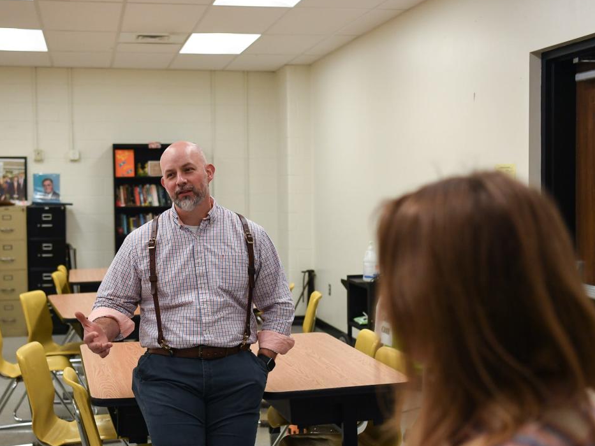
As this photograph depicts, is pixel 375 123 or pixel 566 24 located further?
pixel 375 123

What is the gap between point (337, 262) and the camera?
26.4 ft

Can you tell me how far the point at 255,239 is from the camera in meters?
2.80

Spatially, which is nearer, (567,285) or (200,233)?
(567,285)

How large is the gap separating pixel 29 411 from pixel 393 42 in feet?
13.8

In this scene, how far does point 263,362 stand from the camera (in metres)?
2.71

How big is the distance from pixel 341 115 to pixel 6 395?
4.45 metres

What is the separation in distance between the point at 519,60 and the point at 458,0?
972 millimetres

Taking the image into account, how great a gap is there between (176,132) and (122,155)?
80cm

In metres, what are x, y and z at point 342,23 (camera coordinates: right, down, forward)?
(0.41, -1.79, 6.75)

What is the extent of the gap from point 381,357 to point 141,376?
1.20 metres

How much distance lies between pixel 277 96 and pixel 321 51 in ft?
4.89

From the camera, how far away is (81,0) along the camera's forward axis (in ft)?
19.0

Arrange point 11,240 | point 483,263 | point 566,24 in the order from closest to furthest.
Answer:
point 483,263
point 566,24
point 11,240

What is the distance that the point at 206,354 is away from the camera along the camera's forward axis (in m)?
2.59

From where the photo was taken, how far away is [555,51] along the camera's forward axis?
14.3 ft

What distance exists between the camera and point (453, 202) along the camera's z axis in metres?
0.78

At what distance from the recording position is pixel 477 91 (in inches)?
201

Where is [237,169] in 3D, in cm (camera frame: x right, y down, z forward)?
(-76, -67, 942)

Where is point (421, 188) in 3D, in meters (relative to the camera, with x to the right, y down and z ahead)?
(0.13, -0.04, 0.82)

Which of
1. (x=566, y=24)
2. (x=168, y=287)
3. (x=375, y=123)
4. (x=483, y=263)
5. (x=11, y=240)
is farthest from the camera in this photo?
(x=11, y=240)

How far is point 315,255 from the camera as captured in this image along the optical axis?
8899 mm

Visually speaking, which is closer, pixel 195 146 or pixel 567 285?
pixel 567 285
